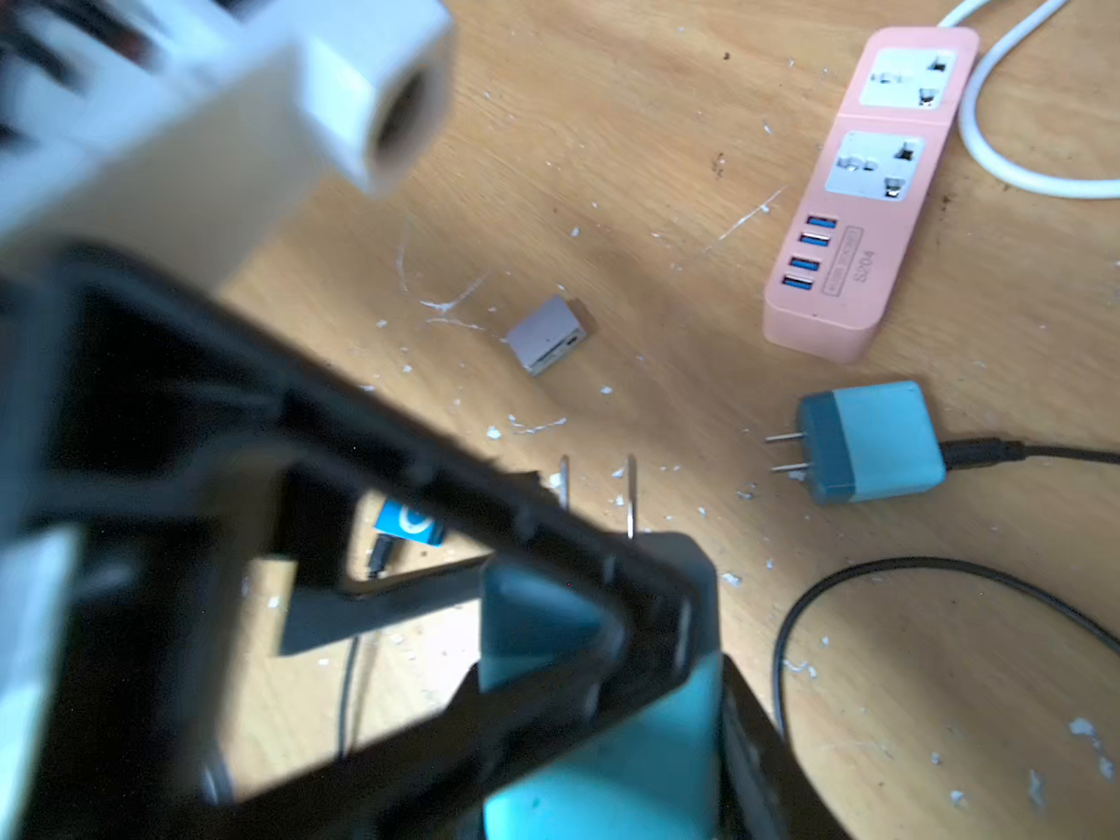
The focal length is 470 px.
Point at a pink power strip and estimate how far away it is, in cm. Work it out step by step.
Location: (831, 275)
Endpoints: (816, 165), (923, 204)
Span in pixels = √((923 - 816)² + (204 - 165)²) = 114 px
True span ≈ 4.9 cm
Distance from the camera = focal length × true span / span in pixels = 470 × 4.9 / 114 = 20.2 cm
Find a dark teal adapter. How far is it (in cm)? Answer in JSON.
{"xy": [864, 432], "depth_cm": 18.5}
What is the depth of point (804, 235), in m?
0.218
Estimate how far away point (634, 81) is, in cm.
32.9
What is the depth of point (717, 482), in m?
0.224
